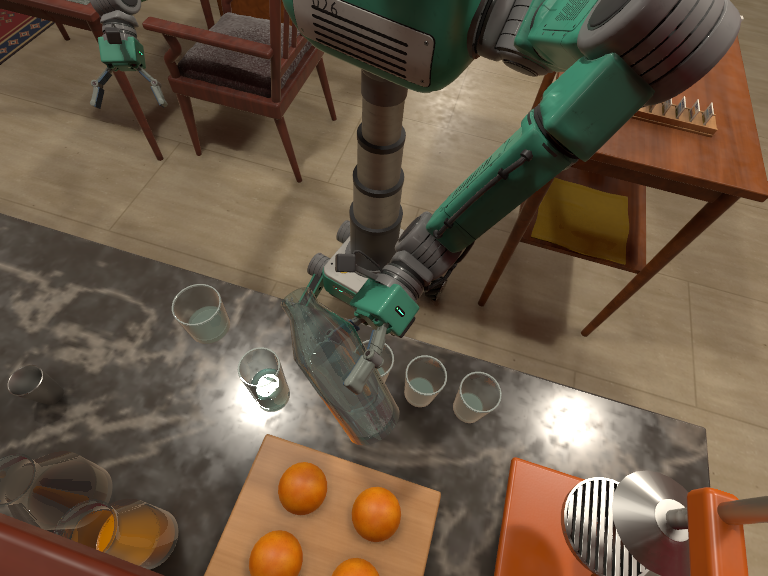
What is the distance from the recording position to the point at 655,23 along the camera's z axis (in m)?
0.369

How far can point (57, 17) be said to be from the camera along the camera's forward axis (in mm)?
1717

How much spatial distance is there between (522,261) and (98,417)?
5.825 feet

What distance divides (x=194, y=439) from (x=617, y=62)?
76.7 centimetres

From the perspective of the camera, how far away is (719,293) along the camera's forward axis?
6.748ft

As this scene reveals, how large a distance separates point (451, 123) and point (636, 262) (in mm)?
1415

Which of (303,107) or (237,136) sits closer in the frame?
(237,136)

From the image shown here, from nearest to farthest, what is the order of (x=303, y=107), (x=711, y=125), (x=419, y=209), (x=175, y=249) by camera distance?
1. (x=711, y=125)
2. (x=175, y=249)
3. (x=419, y=209)
4. (x=303, y=107)

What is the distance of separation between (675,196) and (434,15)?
2201 millimetres

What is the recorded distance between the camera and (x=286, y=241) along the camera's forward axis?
2.059 meters

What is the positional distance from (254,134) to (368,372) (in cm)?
219.4

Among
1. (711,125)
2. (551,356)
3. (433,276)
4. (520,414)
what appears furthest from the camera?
(551,356)

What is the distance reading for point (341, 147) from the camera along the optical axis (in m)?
2.397

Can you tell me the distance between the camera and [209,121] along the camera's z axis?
2.439m

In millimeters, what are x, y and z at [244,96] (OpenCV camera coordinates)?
(-589, -808, 1891)

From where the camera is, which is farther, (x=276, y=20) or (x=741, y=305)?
(x=741, y=305)

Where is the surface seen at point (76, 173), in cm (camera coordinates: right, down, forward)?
(-150.5, -56.0, 219.1)

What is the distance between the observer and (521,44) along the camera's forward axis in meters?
0.653

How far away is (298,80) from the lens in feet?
6.543

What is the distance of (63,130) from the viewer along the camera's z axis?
7.665 feet

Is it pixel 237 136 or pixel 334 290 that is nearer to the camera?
pixel 334 290

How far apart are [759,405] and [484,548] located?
174.2cm

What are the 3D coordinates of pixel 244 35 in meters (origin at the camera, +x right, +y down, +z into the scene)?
(-0.615, -1.112, 1.973)
